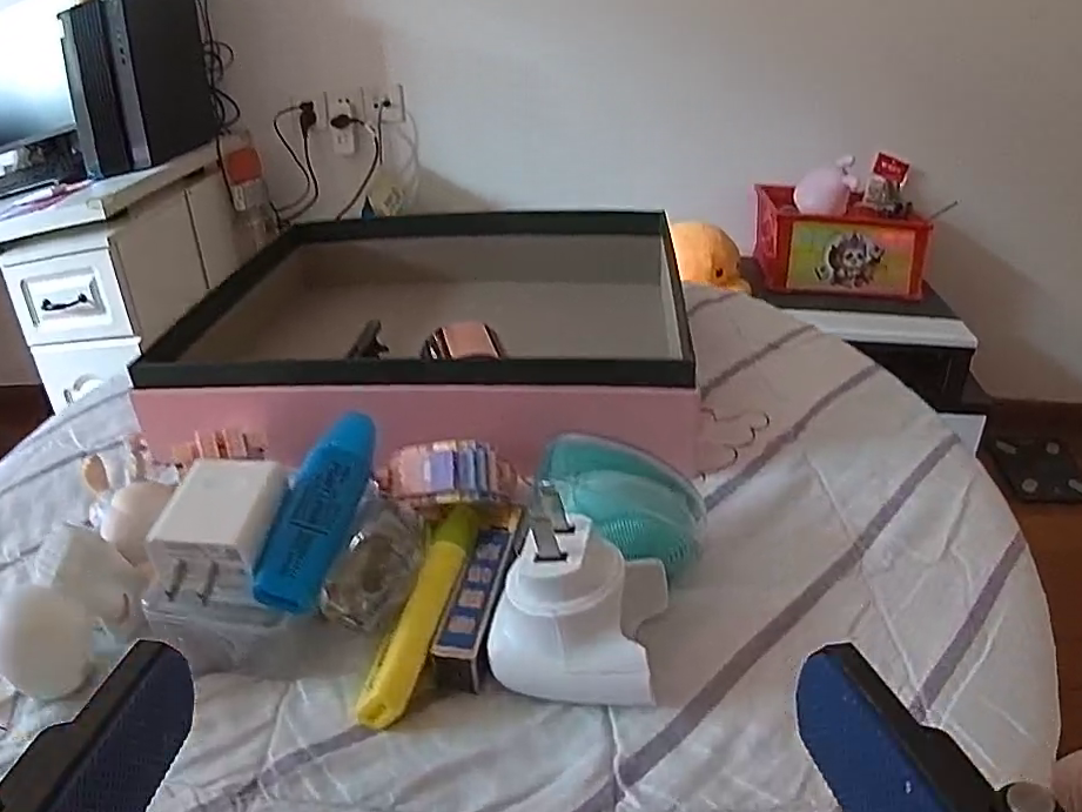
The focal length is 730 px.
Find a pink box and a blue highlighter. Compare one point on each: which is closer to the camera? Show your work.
Pink box: pixel (584, 300), depth ≈ 48.5 cm
Blue highlighter: pixel (310, 529), depth ≈ 24.7 cm
Depths: 24.7 < 48.5
Closer: blue highlighter
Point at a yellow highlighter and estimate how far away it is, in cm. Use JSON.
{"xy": [395, 671], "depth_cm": 21.9}
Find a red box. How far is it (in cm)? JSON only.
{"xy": [806, 253], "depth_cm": 121.3}
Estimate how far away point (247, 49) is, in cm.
134.4
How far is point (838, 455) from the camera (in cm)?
31.7
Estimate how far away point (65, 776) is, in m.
0.070
